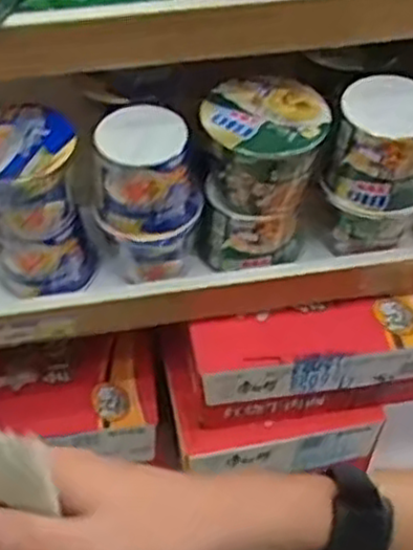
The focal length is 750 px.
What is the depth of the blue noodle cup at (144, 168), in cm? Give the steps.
Opposite edges: (144, 103), (144, 232)
Actual span: about 15.3 cm
Span in pixels = 232 - 103 = 129 px
Depth = focal length * actual span / span in pixels = 750 * 15.3 / 129 = 89.0 cm
